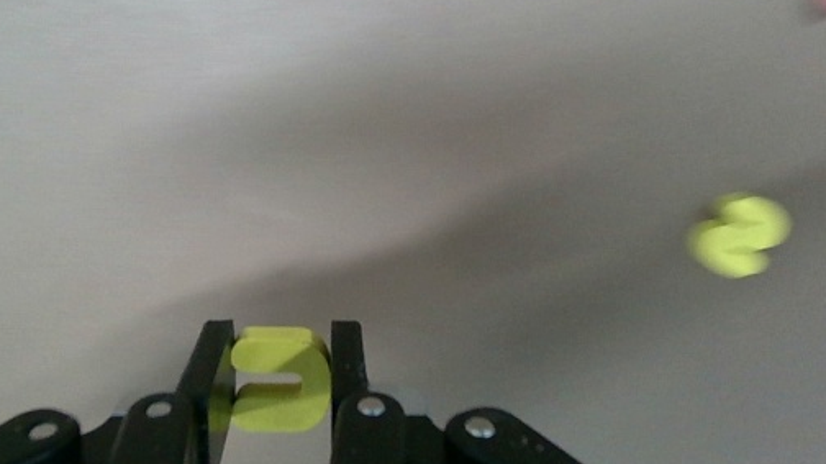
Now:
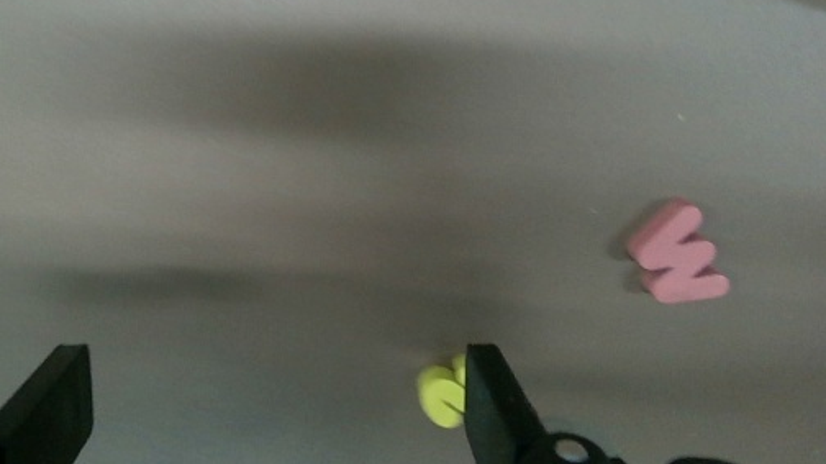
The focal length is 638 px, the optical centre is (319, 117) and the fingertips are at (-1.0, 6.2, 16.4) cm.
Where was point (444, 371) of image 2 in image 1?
[707, 223]
